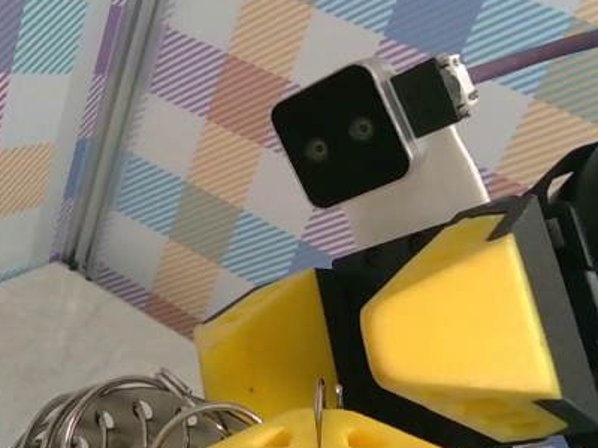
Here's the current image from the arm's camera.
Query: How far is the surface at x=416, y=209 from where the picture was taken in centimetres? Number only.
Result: 19.7
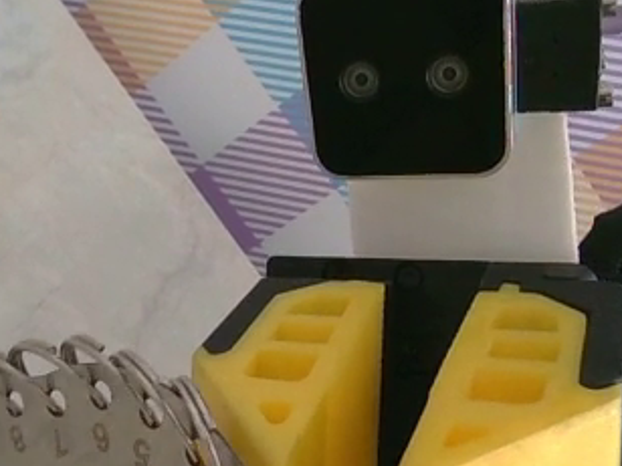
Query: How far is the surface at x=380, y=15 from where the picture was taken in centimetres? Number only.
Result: 16.4
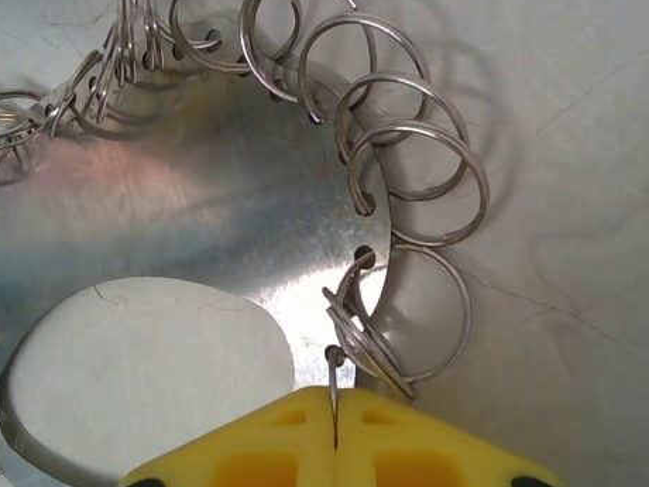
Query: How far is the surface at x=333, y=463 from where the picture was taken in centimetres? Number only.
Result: 6.9
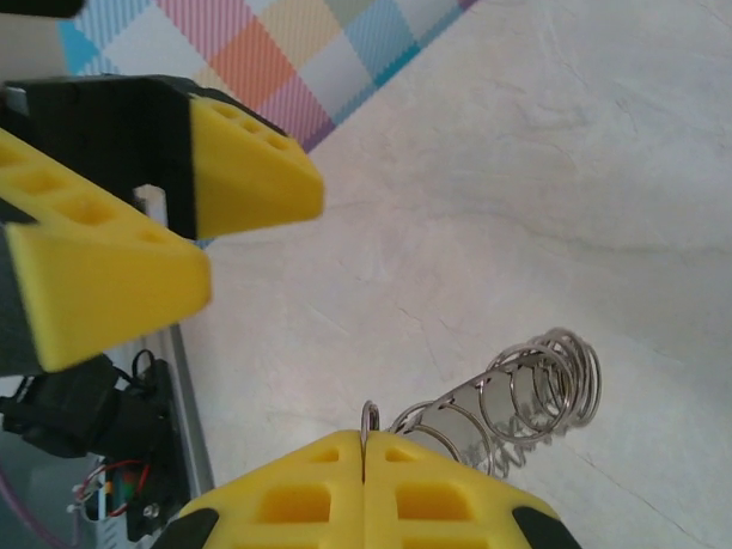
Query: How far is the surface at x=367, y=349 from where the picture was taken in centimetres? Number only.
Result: 40.9
